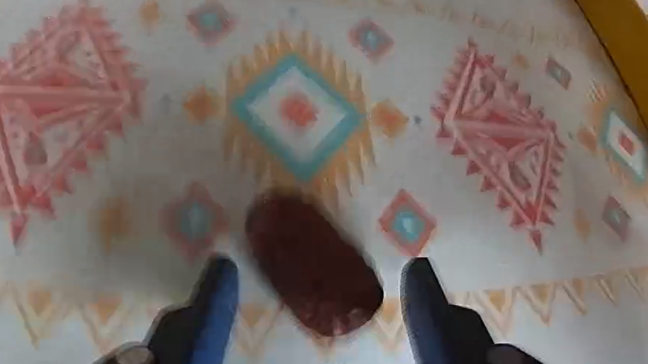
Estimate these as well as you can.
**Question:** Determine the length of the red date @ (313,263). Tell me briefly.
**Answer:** 4.5 cm.

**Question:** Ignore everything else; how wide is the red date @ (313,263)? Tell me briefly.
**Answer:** 2.4 cm wide.

